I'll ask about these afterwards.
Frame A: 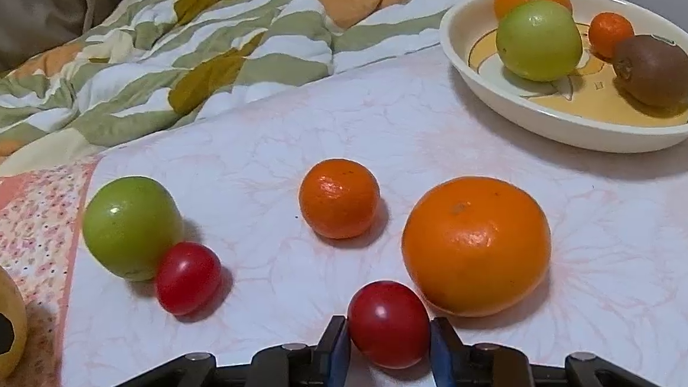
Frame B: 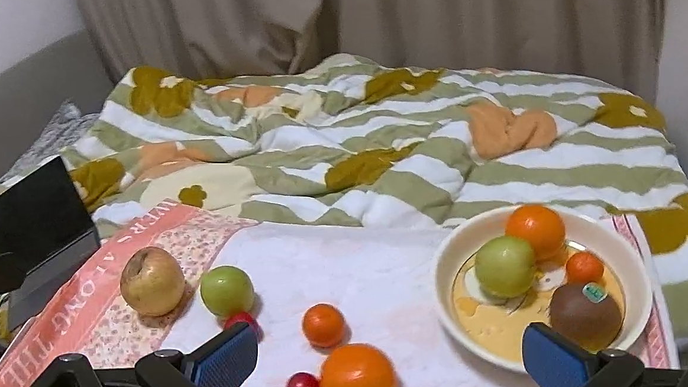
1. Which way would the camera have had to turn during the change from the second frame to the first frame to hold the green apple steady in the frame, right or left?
Left
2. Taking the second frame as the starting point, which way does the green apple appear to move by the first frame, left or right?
Left
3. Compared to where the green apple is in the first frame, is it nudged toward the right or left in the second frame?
Right
